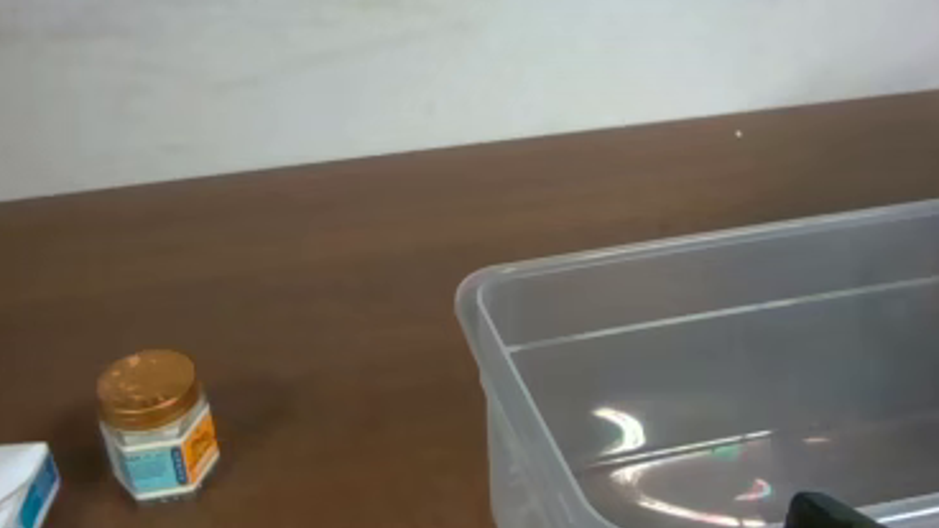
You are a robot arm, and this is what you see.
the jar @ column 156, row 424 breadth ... 4.1 cm
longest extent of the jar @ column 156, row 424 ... 5.9 cm
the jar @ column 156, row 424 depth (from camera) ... 31.8 cm
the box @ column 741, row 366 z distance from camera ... 32.2 cm
